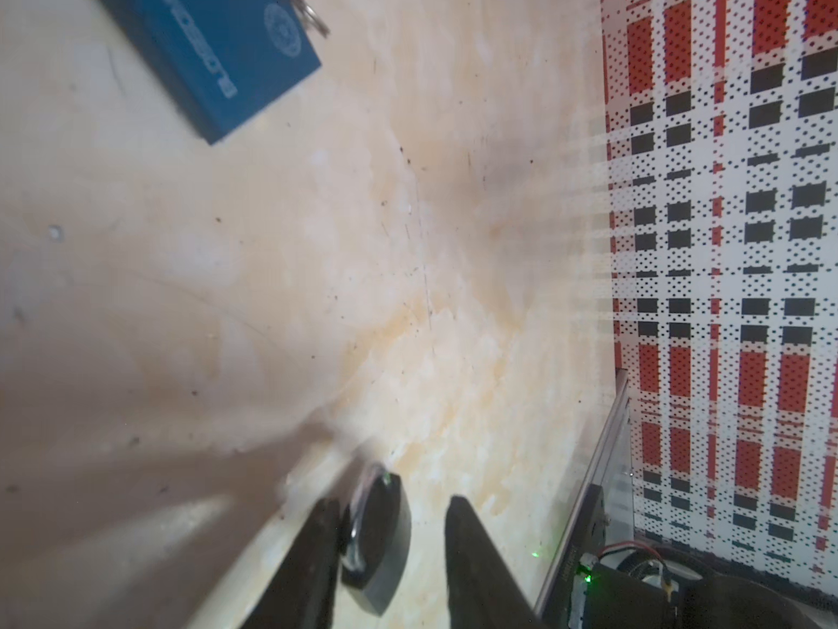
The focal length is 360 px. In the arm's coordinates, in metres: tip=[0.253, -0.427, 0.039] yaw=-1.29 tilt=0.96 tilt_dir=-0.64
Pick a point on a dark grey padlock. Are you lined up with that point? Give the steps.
Dark grey padlock: at (379, 545)
Where the gripper would land, going straight down: (320, 493)
Offset right in the picture ~ 0.010 m
Offset up in the picture ~ -0.013 m
Picture right, in the arm's axes = (cos(yaw), sin(yaw)) = (cos(-1.29), sin(-1.29)) = (0.277, -0.961)
Picture up, in the arm's axes = (-sin(yaw), cos(yaw)) = (0.961, 0.277)
Move = offset right * picture right + offset up * picture up = 0.010 * (0.277, -0.961) + (-0.013) * (0.961, 0.277) = (-0.010, -0.013) m
Goal = tip + move = (0.253, -0.427) + (-0.010, -0.013) = (0.243, -0.440) m
Length of the move = sqrt((-0.010)**2 + (-0.013)**2) = 0.016 m
Lined up (within 0.02 m)? 0.016 < 0.02, so yes
